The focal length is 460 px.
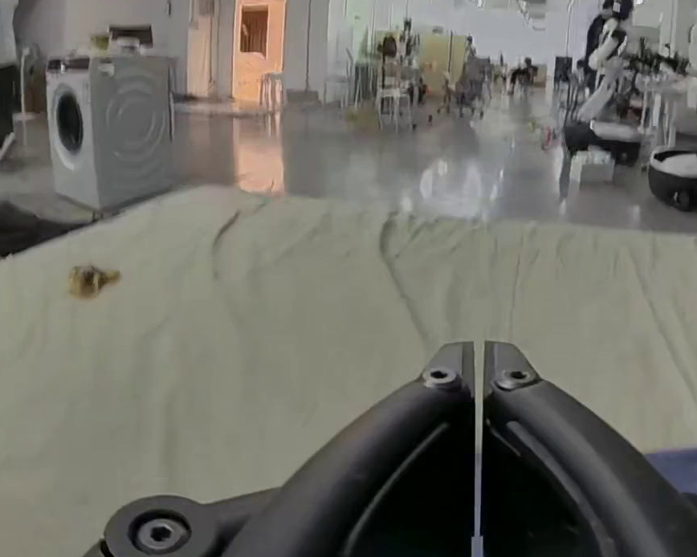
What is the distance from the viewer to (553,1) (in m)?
5.579

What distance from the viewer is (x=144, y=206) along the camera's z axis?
3.585 feet

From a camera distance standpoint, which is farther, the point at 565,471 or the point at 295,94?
the point at 295,94

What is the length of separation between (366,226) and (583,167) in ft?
8.653

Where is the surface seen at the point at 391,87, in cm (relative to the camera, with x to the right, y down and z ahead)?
(49.4, -244.2, 551.6)

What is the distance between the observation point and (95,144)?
2.157m

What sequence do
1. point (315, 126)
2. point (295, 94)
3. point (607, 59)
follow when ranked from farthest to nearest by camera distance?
point (295, 94) > point (315, 126) > point (607, 59)

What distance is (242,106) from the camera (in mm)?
6478

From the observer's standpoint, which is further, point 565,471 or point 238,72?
point 238,72

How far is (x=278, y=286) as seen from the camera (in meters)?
0.744

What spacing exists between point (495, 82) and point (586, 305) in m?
6.448

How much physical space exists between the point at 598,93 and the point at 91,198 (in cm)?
390.7

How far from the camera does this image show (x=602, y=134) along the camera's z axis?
10.748ft

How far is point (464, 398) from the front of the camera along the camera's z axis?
9.4 centimetres

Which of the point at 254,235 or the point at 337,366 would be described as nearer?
the point at 337,366

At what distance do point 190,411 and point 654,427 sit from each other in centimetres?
48.8

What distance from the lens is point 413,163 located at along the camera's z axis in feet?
12.529

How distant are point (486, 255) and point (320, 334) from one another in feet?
1.238

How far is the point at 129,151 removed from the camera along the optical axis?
2.373 m

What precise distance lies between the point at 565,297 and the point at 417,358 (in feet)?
0.921

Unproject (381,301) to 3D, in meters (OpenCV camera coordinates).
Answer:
(0.048, 0.035, 0.701)

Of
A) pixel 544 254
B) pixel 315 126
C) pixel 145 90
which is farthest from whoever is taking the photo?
pixel 315 126

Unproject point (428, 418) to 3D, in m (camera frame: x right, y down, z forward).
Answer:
(0.014, 0.027, 0.087)
